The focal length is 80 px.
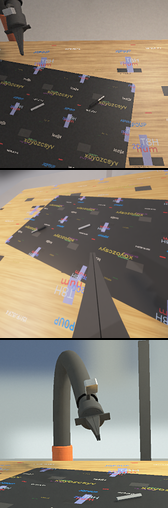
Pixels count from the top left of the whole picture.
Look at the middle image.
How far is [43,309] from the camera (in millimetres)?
198

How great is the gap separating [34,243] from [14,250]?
0.09 m

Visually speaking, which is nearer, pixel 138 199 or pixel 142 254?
pixel 142 254

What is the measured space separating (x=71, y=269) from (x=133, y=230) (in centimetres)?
25.0

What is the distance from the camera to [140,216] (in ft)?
0.99

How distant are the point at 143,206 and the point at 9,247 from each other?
60.5 centimetres

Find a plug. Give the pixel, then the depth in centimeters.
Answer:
(39, 228), 36.3 centimeters

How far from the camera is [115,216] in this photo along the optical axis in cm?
32.9

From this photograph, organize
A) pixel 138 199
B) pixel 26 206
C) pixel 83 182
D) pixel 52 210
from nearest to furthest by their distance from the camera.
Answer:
pixel 138 199 → pixel 52 210 → pixel 26 206 → pixel 83 182

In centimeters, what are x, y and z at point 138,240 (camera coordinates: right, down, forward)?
(17.6, -4.5, 25.2)

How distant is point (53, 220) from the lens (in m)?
0.40

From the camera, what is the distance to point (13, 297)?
22.7 cm

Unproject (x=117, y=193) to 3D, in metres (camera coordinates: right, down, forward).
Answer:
(0.182, -0.330, 0.425)

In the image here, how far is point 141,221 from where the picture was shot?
0.29 m

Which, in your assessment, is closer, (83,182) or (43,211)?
(43,211)

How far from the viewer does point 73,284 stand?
0.22 meters

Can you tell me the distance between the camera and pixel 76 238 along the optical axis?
30.3 cm

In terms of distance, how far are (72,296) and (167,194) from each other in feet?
1.86
